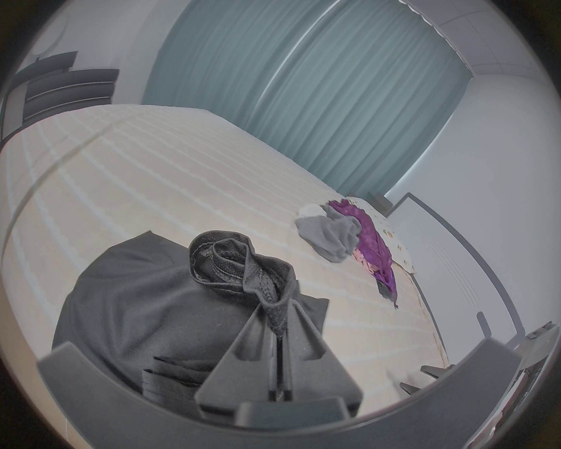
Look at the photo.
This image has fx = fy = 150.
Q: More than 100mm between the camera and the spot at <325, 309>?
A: Yep
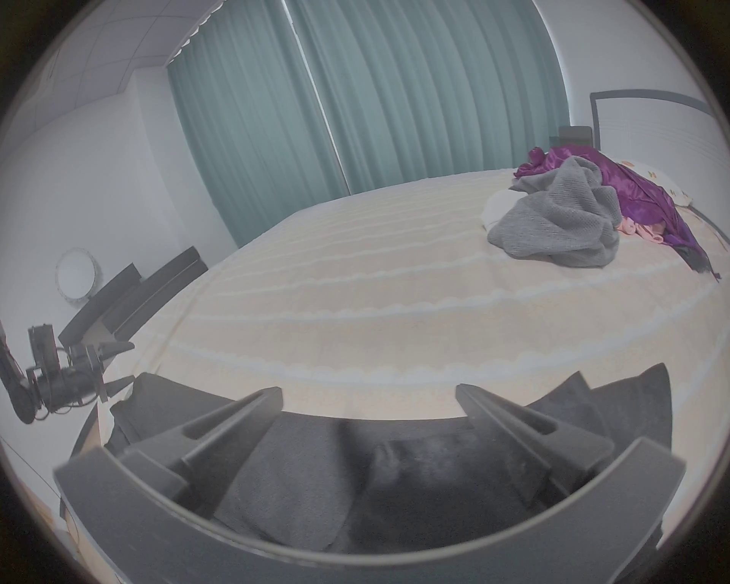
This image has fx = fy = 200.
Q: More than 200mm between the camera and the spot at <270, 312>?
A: Yep
